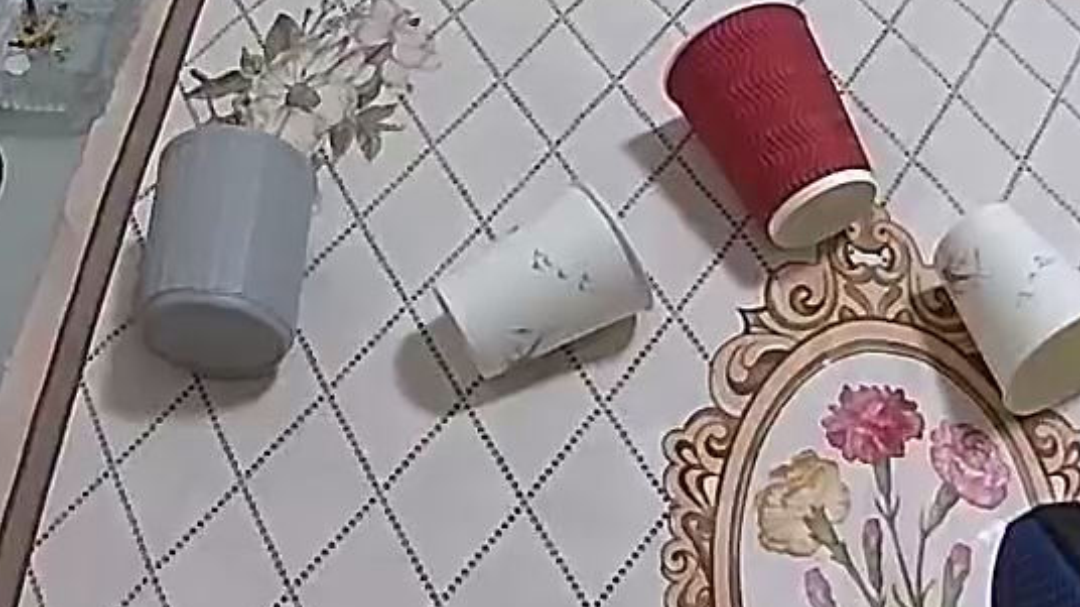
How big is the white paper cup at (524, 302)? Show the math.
Physical size ~ 9.0 cm
Edges: (459, 346), (622, 238)
Apparent size = sqrt((622 - 459)**2 + (346 - 238)**2) = 196 px
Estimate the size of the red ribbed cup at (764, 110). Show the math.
Physical size ~ 12.5 cm
Edges: (719, 19), (828, 237)
Apparent size = sqrt((828 - 719)**2 + (237 - 19)**2) = 244 px
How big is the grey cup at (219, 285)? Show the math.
Physical size ~ 12.3 cm
Edges: (205, 374), (246, 127)
Apparent size = sqrt((246 - 205)**2 + (374 - 127)**2) = 250 px
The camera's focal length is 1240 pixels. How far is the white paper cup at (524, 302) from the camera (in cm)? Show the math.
Depth = focal length * physical size / apparent size = 1240 * 9.0 / 196 = 56.9 cm
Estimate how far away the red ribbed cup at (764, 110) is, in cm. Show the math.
Depth = focal length * physical size / apparent size = 1240 * 12.5 / 244 = 63.5 cm
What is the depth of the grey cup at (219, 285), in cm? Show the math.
Depth = focal length * physical size / apparent size = 1240 * 12.3 / 250 = 61.0 cm
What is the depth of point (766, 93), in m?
0.614
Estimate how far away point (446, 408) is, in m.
0.592
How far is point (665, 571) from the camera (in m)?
0.527
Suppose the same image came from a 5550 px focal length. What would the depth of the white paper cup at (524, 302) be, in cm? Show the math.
Depth = focal length * physical size / apparent size = 5550 * 9.0 / 196 = 254.8 cm
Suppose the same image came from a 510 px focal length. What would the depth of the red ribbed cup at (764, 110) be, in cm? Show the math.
Depth = focal length * physical size / apparent size = 510 * 12.5 / 244 = 26.1 cm
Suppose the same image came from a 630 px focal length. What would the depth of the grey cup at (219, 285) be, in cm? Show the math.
Depth = focal length * physical size / apparent size = 630 * 12.3 / 250 = 31.0 cm
